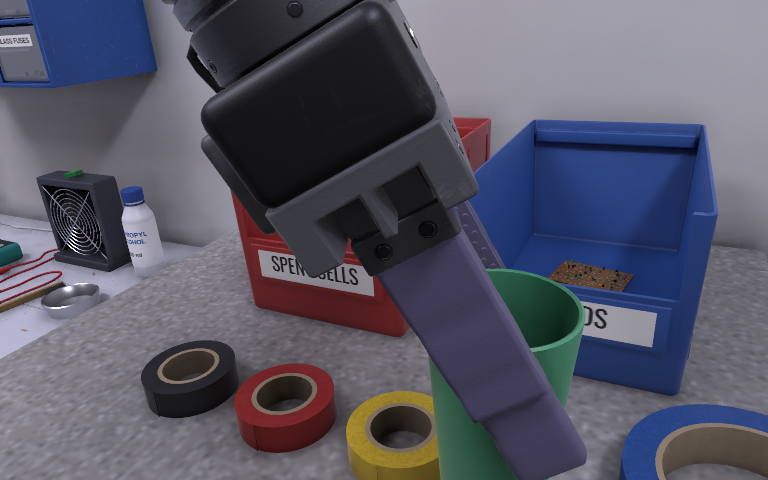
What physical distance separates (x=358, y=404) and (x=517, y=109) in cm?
37.3

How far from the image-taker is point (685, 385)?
36.3 centimetres

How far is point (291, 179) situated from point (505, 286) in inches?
5.06

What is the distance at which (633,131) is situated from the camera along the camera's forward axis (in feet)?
1.689

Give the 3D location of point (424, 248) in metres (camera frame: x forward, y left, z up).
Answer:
(0.145, -0.010, -0.002)

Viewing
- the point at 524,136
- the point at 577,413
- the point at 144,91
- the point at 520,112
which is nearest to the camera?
the point at 577,413

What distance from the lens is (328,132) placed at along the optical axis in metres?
0.121

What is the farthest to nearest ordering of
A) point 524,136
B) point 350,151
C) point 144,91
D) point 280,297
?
point 144,91, point 524,136, point 280,297, point 350,151

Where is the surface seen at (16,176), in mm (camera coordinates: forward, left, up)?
(1051, 688, 119)

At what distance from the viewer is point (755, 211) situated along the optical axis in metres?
0.535

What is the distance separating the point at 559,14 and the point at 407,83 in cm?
49.6

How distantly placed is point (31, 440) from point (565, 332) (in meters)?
0.335

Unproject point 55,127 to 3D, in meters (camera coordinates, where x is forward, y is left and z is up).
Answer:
(0.947, 0.554, 0.190)

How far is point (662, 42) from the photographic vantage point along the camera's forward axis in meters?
0.516

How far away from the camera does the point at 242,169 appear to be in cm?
12.6

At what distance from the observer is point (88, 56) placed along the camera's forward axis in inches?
27.56

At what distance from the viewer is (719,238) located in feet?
1.829

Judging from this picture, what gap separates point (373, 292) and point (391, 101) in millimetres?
311

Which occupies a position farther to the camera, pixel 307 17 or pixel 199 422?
pixel 199 422

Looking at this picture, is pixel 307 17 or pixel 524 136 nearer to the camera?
pixel 307 17

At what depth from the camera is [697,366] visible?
380 millimetres

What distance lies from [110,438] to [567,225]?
44.4cm
